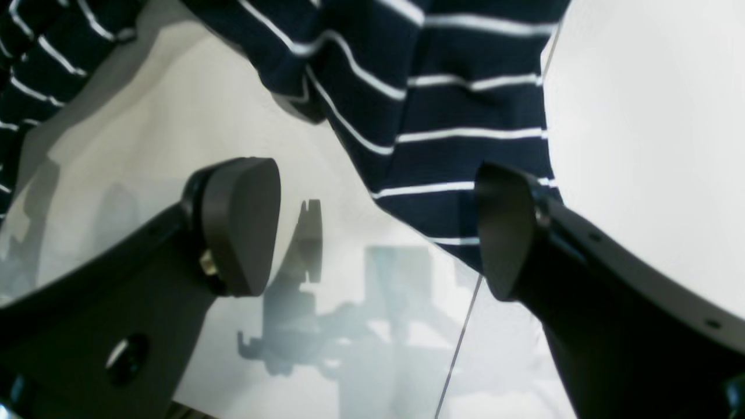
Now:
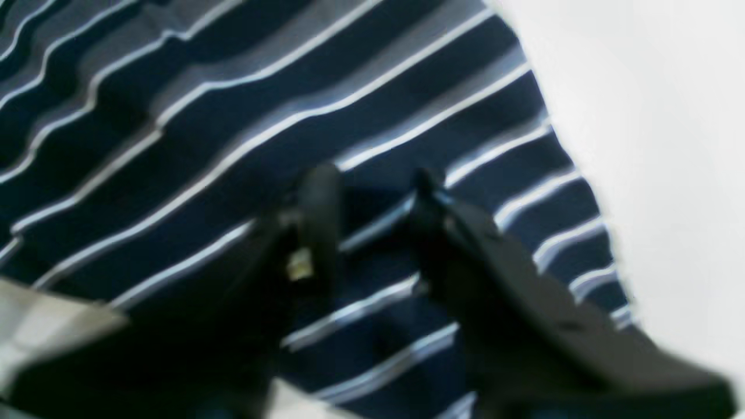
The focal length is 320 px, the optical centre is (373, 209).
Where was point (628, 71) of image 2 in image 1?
out of view
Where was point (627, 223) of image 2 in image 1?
out of view
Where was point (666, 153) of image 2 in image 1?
out of view
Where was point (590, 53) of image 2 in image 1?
out of view
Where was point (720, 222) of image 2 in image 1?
out of view
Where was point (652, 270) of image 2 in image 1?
out of view
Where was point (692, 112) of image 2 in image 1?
out of view
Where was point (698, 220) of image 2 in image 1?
out of view
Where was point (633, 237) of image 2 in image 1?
out of view
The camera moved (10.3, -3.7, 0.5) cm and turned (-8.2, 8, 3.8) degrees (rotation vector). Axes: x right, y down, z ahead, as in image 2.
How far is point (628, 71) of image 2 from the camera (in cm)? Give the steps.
Match in image 1: out of view, so can't triangulate
Estimated depth ≈ 14.9 cm
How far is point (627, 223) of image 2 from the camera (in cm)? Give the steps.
Match in image 1: out of view, so can't triangulate
Estimated depth ≈ 16.5 cm
